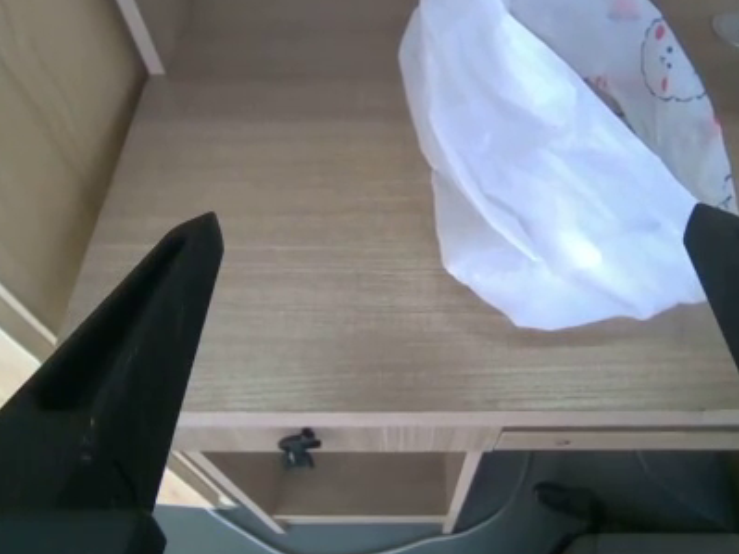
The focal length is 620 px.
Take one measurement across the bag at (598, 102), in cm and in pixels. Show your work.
Actual size ~ 21.8 cm
Opposite edges: (419, 142), (699, 80)
Size in the image = sqrt((699 - 419)**2 + (142 - 80)**2) = 287 px
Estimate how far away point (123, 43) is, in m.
0.537
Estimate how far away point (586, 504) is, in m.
1.020
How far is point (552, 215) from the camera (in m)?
0.387
